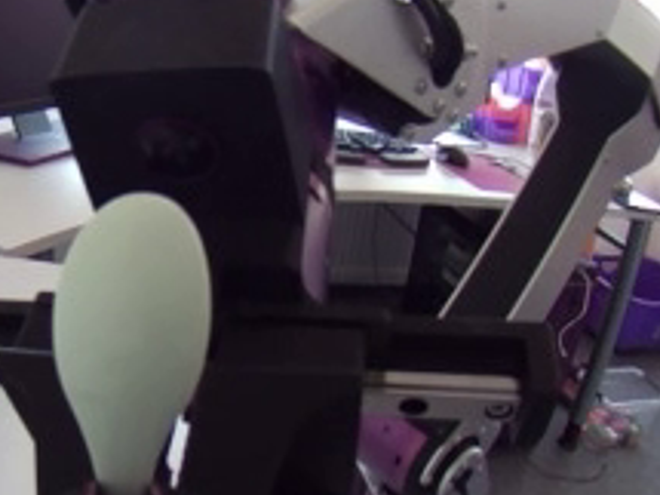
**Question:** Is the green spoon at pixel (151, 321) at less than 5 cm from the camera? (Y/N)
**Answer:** N.

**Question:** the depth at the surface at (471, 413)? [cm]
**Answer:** 15.3

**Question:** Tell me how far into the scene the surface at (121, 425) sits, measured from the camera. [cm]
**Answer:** 9.3

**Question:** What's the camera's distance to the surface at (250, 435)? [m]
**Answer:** 0.130

